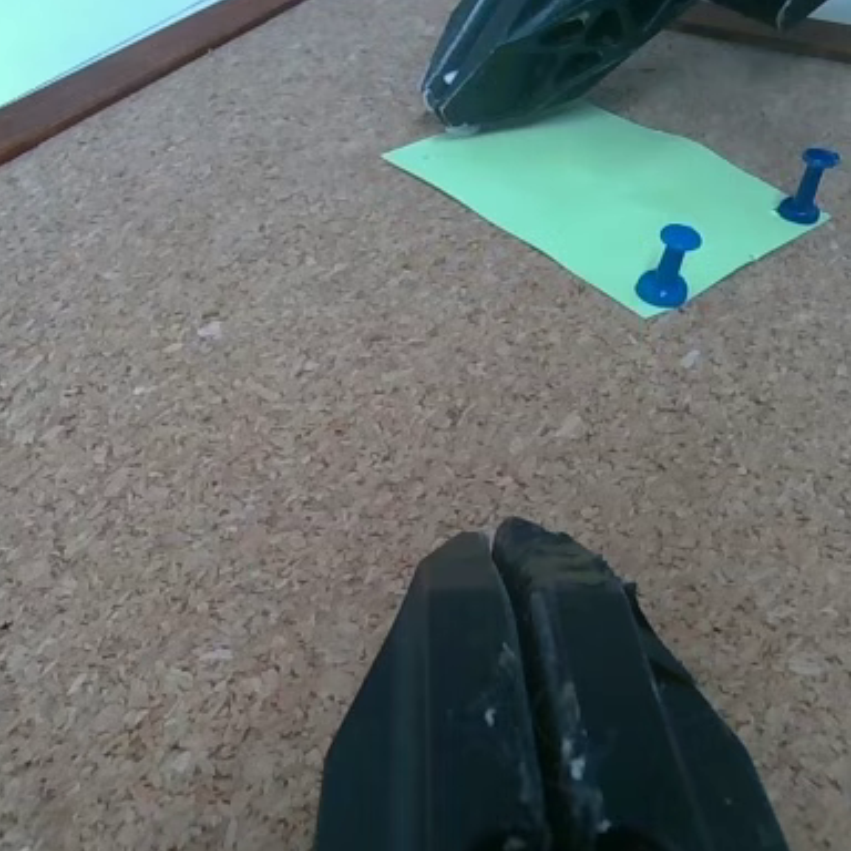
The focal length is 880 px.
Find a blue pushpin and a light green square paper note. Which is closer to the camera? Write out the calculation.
Blue pushpin: pixel (659, 289), depth ≈ 14.6 cm
Light green square paper note: pixel (586, 180), depth ≈ 17.4 cm
Compare the depths: 14.6 < 17.4
Closer to the camera: blue pushpin
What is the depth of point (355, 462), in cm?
12.3
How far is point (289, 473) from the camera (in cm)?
12.2
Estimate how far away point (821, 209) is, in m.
0.166
